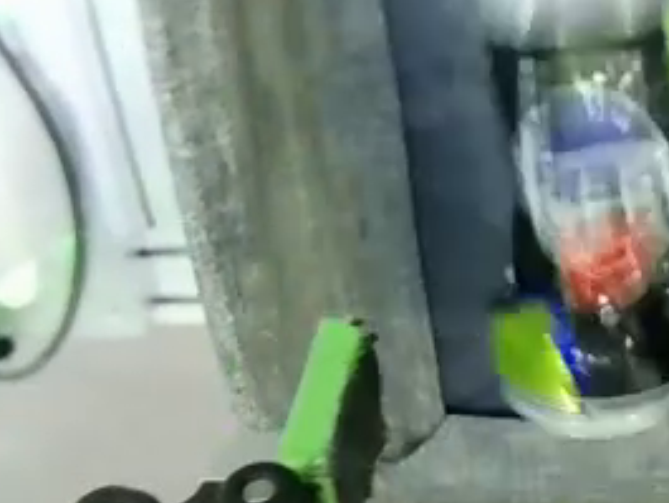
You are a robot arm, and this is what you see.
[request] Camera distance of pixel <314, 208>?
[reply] 0.283 meters, roughly.
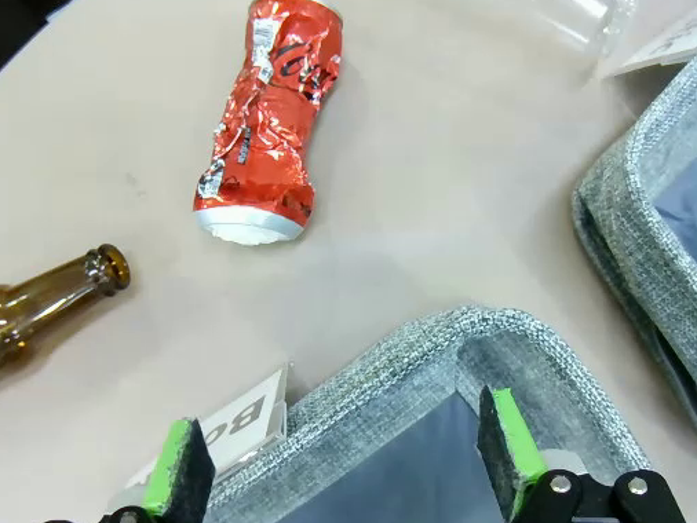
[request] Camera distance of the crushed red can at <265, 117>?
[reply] 0.228 meters, roughly.
